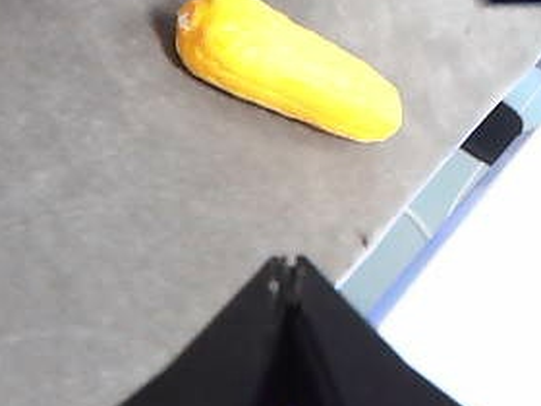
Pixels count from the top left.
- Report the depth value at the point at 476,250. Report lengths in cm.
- 48.8 cm.
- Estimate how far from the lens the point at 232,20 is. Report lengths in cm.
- 38.0 cm.
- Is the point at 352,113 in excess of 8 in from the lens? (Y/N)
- Y.
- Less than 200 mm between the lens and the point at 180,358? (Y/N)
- Y.
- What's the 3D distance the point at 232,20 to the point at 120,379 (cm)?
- 15.7 cm.
